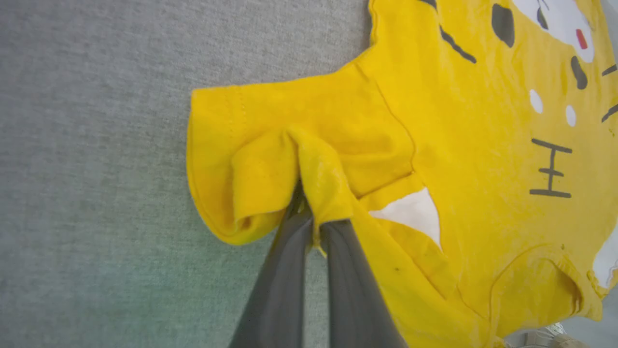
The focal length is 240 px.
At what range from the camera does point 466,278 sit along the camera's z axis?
0.460 ft

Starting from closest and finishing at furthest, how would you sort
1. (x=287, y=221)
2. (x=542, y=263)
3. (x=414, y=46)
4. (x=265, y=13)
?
(x=287, y=221), (x=265, y=13), (x=414, y=46), (x=542, y=263)

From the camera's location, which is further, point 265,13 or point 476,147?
point 476,147

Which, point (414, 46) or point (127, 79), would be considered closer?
point (127, 79)

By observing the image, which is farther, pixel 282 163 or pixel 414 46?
pixel 414 46

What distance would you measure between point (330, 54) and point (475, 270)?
0.155 meters

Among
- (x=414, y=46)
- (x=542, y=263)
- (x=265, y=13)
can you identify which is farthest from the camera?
(x=542, y=263)

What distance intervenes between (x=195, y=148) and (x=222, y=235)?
0.035 meters

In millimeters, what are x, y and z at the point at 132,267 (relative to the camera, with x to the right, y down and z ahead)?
(-67, 39, 87)

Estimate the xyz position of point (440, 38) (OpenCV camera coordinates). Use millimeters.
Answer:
(74, -71, 130)

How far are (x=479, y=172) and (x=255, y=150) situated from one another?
0.448 ft

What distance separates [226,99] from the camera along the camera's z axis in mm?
92

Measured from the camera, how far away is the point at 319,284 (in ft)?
0.376

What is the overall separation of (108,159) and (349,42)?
11.3 centimetres

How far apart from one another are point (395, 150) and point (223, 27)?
0.305ft

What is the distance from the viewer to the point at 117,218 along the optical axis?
0.277 ft

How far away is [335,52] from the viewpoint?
0.365 feet

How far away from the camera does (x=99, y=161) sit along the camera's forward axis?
82 mm

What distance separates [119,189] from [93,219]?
0.014 meters

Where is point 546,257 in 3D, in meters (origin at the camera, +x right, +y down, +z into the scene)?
(0.183, 0.071, 0.170)

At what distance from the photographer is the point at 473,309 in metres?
0.141

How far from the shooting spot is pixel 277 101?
0.324 ft

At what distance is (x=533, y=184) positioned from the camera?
0.165 metres
